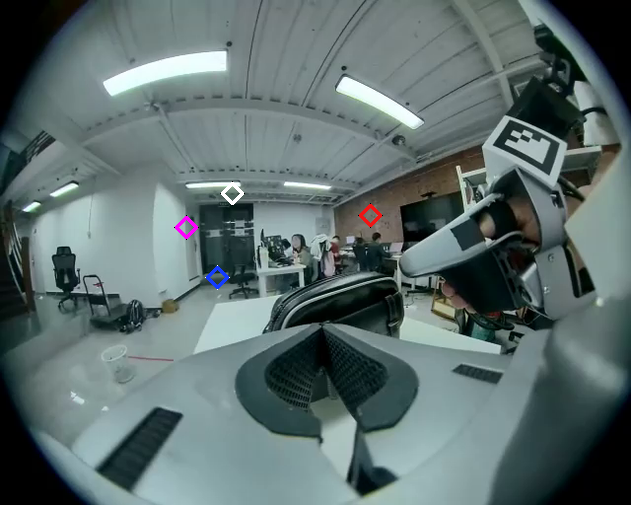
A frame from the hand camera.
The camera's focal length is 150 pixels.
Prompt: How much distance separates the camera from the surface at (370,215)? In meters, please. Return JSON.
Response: {"answer_m": 3.85}

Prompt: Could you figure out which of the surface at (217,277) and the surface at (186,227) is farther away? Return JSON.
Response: {"answer": "surface at (217,277)"}

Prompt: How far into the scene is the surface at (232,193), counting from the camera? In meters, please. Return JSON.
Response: {"answer_m": 3.74}

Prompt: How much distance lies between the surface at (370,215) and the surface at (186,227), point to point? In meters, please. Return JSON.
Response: {"answer_m": 4.84}

